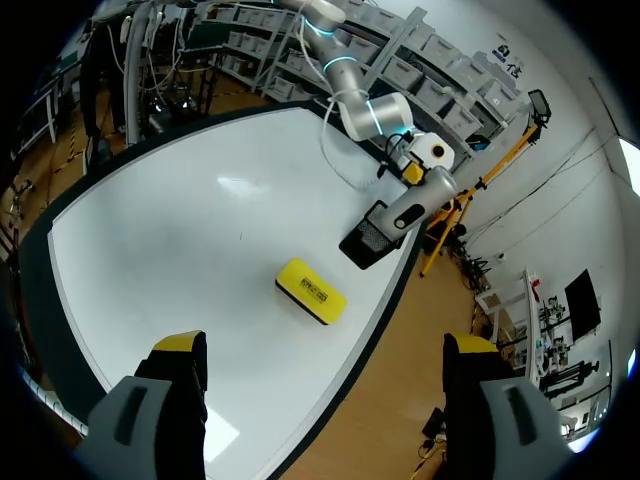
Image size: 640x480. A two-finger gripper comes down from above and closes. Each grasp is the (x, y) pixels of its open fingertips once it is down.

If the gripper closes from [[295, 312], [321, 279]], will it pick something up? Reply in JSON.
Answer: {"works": true}

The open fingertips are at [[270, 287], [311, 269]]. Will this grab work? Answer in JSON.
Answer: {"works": true}

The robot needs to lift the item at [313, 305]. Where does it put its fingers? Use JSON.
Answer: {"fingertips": [[296, 318], [322, 276]]}

